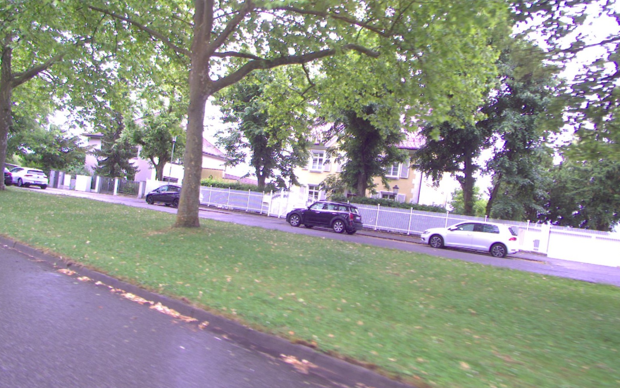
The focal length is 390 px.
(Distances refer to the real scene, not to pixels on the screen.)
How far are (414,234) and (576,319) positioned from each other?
17.9 m

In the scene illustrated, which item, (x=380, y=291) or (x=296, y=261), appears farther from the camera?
(x=296, y=261)

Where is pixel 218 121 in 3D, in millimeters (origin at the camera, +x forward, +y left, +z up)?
(31224, 7142, 5440)

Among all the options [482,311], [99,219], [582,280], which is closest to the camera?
[482,311]

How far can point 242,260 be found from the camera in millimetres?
8341

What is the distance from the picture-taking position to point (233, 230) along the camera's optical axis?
1316 cm

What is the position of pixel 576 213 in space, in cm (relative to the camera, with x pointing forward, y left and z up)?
(3002, -2080, -148)

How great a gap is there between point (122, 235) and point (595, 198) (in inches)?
1114

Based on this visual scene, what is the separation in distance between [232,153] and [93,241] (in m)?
24.1

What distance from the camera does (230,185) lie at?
31353mm

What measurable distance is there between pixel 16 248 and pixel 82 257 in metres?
2.45

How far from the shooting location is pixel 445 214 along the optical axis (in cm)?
2269

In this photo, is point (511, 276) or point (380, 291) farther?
point (511, 276)

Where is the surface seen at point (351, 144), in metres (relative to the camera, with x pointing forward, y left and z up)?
(30.94, -3.29, 3.70)

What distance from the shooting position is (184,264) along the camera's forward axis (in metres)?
7.59

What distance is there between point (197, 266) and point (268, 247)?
2.92 meters

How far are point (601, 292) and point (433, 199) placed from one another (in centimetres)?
2909

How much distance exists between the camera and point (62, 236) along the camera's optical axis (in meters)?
9.80

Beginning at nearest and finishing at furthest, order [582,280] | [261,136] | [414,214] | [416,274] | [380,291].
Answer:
1. [380,291]
2. [416,274]
3. [582,280]
4. [414,214]
5. [261,136]

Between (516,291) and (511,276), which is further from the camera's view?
(511,276)

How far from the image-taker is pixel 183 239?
33.9 feet

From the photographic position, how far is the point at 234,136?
28.9 m

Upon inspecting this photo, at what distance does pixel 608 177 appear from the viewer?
23.1 meters
